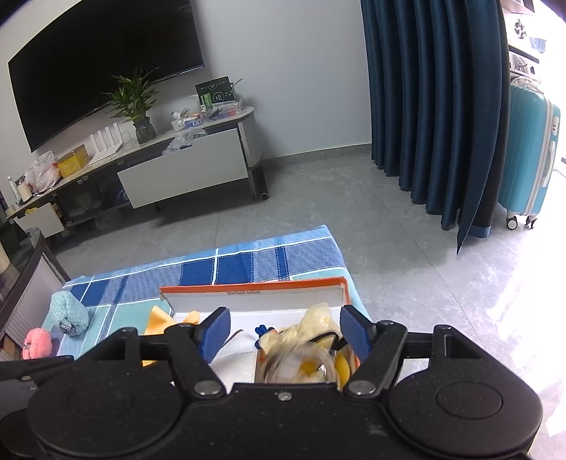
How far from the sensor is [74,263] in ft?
4.081

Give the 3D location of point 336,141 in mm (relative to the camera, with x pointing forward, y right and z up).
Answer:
(1579, 327, 695)

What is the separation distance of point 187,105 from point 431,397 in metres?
1.609

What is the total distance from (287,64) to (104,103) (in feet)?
3.612

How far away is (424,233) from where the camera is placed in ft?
3.198

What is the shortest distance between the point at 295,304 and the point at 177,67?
4.722 ft

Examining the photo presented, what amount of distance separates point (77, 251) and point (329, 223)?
5.136 feet

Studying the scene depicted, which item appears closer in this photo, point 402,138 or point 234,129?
point 234,129

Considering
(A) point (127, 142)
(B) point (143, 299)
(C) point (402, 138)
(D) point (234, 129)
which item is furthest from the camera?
(A) point (127, 142)

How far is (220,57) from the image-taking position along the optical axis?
1154 mm

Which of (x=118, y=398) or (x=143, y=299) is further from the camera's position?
(x=143, y=299)

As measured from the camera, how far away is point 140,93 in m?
1.025

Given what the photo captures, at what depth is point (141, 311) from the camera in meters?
0.354

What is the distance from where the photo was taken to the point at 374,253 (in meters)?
0.939

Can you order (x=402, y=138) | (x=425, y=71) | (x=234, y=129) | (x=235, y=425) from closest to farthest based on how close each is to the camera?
(x=235, y=425), (x=425, y=71), (x=234, y=129), (x=402, y=138)

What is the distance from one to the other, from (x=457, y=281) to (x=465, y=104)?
61.1cm

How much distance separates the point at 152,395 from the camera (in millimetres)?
50

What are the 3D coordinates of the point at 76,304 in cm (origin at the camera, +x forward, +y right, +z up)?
(32.2, -33.7, -8.8)

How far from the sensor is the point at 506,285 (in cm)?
69.6

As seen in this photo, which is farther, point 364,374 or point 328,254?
point 328,254

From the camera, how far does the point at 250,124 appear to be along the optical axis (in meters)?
1.199

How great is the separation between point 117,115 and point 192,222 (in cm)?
74.9

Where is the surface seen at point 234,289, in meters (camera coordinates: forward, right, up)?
(0.302, -0.060, -0.047)
